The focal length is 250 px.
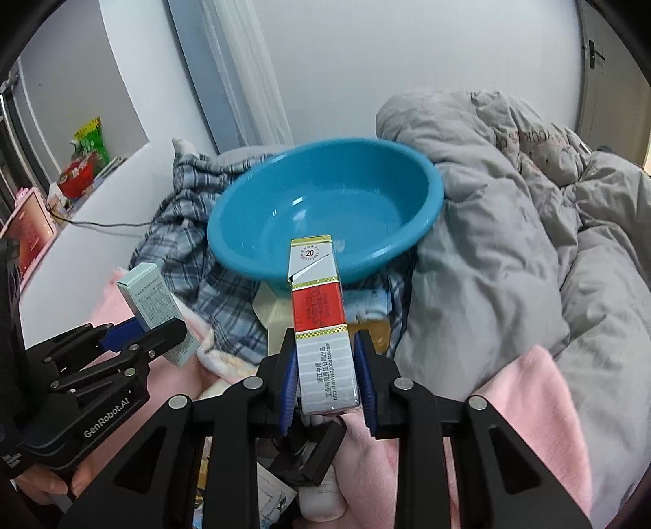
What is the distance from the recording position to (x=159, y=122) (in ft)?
1.877

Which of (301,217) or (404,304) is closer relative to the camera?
(404,304)

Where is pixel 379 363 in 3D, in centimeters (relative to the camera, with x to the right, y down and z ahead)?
(2.2, 3.6, 9.2)

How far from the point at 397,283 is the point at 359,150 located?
0.906 feet

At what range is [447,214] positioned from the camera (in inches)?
10.75

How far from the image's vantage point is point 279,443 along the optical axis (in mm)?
202

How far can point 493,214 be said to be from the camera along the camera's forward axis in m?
0.216

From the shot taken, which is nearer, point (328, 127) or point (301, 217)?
point (301, 217)

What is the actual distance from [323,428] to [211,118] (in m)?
1.032

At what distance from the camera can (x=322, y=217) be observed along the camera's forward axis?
17.34 inches

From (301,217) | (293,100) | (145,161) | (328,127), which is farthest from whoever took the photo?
(328,127)

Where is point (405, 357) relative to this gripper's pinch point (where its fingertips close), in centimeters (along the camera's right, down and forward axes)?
(7.6, 4.5, 8.9)

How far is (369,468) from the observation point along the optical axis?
14.9 centimetres

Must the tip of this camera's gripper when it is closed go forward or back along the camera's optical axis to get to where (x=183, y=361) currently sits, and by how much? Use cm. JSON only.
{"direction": "forward", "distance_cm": 3.1}

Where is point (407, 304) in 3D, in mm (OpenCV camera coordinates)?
(100, 38, 285)

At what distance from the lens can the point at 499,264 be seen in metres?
0.197

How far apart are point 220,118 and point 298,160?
1.965 feet

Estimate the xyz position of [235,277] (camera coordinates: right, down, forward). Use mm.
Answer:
(-145, 10, 395)

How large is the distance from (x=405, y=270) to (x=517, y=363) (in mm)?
187

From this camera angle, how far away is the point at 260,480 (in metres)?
0.150

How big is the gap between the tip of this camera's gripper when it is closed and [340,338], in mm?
32

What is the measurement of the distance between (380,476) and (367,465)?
0.066 ft

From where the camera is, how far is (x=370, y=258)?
229 millimetres

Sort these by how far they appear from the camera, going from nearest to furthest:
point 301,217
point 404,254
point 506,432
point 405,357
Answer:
point 506,432, point 405,357, point 404,254, point 301,217

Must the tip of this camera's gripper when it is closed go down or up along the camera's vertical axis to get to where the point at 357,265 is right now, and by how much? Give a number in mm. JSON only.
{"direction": "up", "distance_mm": 42}

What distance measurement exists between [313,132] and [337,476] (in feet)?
5.199
